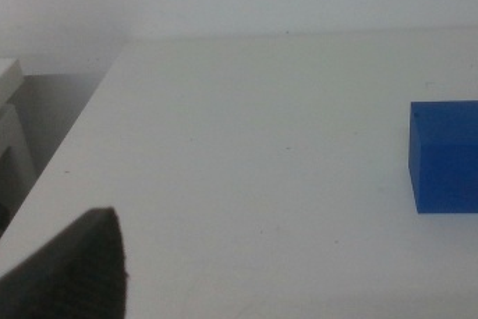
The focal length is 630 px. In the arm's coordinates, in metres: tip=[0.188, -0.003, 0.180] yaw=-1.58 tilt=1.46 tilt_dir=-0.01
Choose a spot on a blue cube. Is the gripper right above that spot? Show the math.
Blue cube: at (459, 148)
Spot straight below the gripper: below the picture
Gap right in the picture ~ 0.083 m
Gap up in the picture ~ 0.215 m
Picture right, in the arm's axes = (cos(yaw), sin(yaw)) = (cos(-1.58), sin(-1.58)) = (-0.009, -1.000)
Picture up, in the arm's axes = (-sin(yaw), cos(yaw)) = (1.000, -0.009)
Move = gap right * picture right + gap up * picture up = 0.083 * (-0.009, -1.000) + 0.215 * (1.000, -0.009) = (0.214, -0.085) m
New position = tip + move = (0.188, -0.003) + (0.214, -0.085) = (0.402, -0.088) m
Distance to move = sqrt(0.214**2 + (-0.085)**2) = 0.230 m
Lined up (within 0.02 m)? 0.230 >= 0.02, so no
